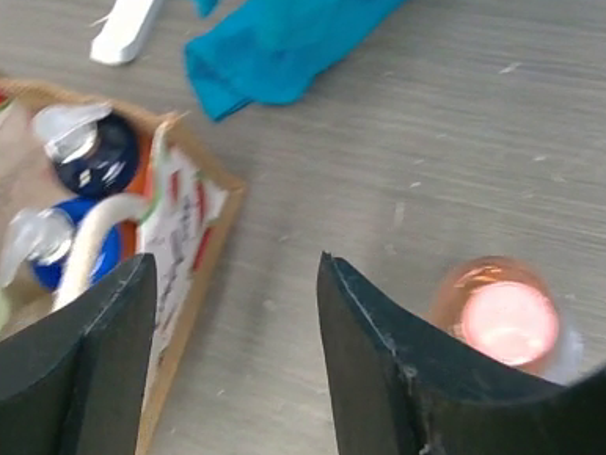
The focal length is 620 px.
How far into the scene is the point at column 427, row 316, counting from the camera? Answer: 43.4 centimeters
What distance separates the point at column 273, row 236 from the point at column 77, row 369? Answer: 37.6 centimeters
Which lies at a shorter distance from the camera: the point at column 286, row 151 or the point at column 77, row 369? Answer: the point at column 77, row 369
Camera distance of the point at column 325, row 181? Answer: 46.3 centimeters
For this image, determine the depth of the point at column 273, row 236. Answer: 46.0 centimeters
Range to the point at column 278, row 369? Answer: 44.0 centimeters
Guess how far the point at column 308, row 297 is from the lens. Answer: 44.8 centimeters
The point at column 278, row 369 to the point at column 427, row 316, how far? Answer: 11.0 centimeters
